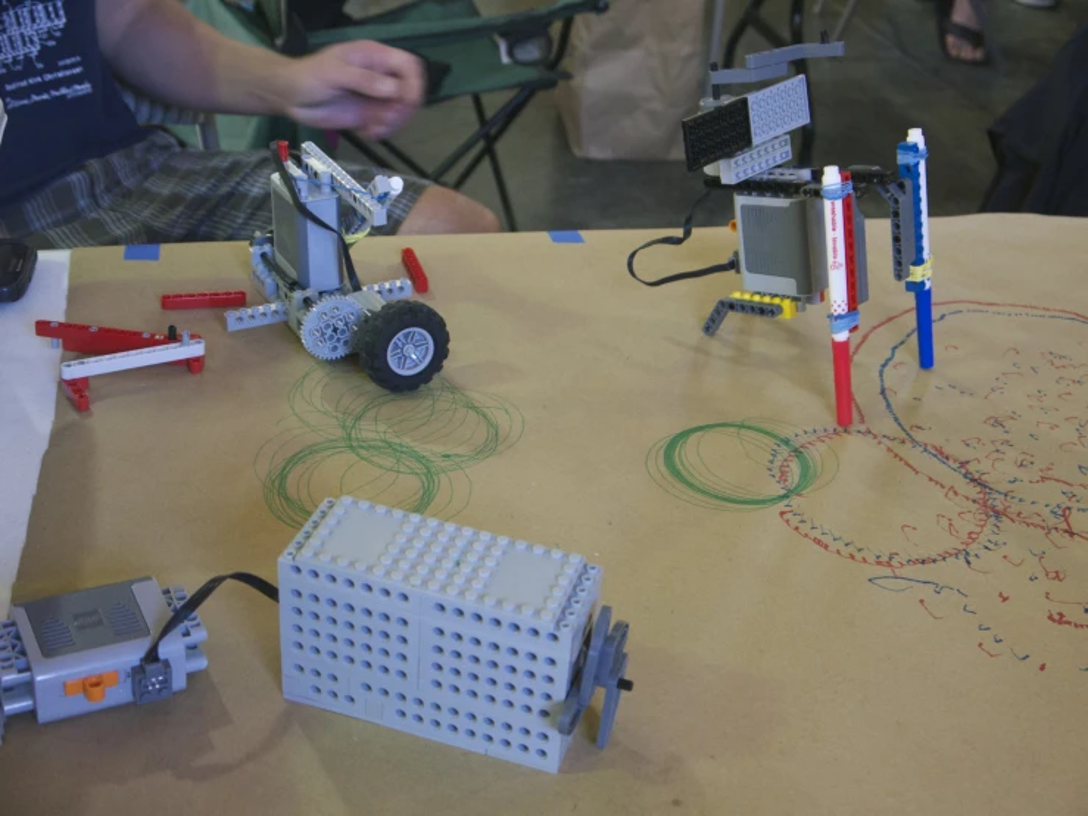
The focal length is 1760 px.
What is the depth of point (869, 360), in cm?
106.3
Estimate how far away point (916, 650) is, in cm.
83.5
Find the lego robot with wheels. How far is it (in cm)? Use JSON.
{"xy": [330, 274], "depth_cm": 102.5}
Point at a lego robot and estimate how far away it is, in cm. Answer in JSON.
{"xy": [806, 209], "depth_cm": 99.2}
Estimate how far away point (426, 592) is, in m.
0.751
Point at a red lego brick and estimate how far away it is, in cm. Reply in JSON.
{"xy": [99, 338], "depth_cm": 99.6}
